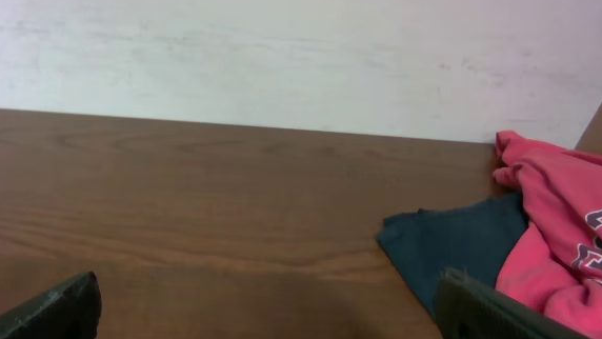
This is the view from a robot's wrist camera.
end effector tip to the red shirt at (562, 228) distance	36.9 centimetres
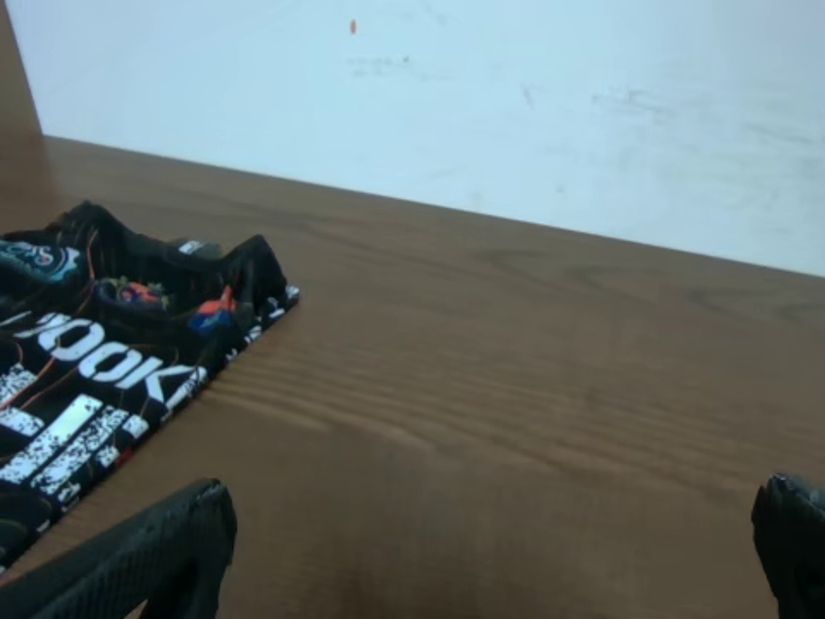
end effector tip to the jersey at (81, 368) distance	30.1 centimetres
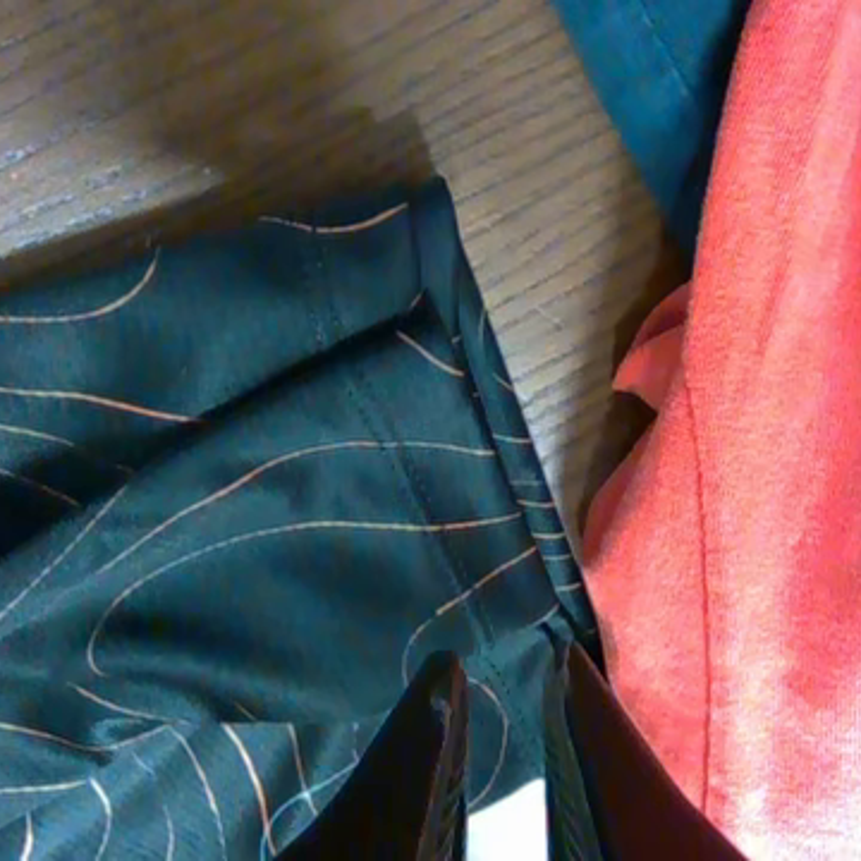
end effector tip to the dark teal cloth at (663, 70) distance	10.7 centimetres
